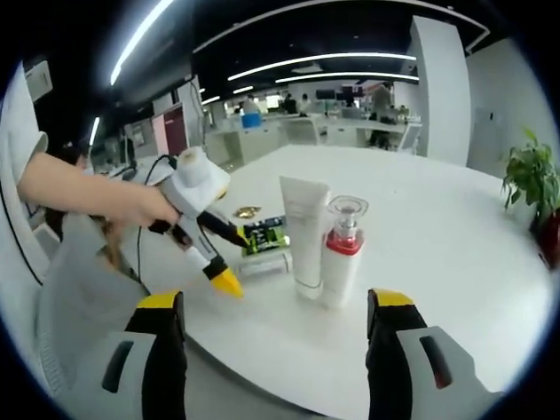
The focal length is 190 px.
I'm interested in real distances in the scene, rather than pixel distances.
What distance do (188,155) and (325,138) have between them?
2.443 meters

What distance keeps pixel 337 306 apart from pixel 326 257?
0.100m

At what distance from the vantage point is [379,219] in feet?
1.371

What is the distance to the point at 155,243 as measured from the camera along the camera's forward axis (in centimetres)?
44.0

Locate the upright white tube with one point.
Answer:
(302, 233)

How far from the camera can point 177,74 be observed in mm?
436

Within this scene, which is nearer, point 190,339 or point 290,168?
point 190,339

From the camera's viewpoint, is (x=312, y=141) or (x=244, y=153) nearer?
(x=312, y=141)

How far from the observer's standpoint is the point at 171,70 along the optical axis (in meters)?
0.436

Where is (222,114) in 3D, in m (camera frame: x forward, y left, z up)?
(4.716, 1.637, 2.753)

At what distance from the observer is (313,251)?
0.714ft

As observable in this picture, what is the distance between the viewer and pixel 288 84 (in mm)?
4441

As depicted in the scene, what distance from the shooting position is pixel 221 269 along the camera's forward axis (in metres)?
0.215

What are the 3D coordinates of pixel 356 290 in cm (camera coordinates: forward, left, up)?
(26.5, -12.3, -13.0)

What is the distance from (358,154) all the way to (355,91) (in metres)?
4.399

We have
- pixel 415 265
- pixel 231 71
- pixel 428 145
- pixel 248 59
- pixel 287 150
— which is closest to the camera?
pixel 415 265

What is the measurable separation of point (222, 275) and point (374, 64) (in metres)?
5.577

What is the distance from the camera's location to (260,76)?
14.121ft
